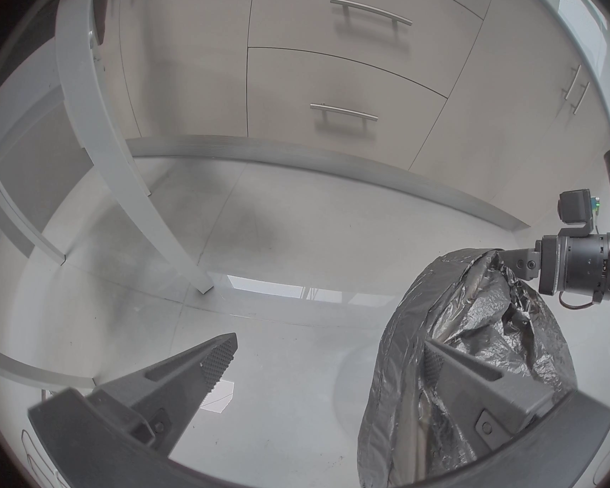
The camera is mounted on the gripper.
How far is the spot at pixel column 266, row 160 away from the spot at pixel column 415, row 259? Report lengths in mm. 534
How far is the spot at pixel column 316, row 254 away from the spot at pixel column 336, row 128? Report lengths in mm. 310
How far is the spot at pixel column 356, row 291 away from the spot at pixel column 291, row 278? Report lengths in mm. 136
How far away from the viewer does the spot at pixel column 316, row 254 sit? Report lengths in mm. 399
By how much does the camera's distance to the spot at pixel column 266, row 160 exceed its distance to the spot at pixel column 415, row 259? Report lengths in mm. 136
Estimate the camera's range to the spot at pixel column 356, row 291. Report lengths in mm. 359
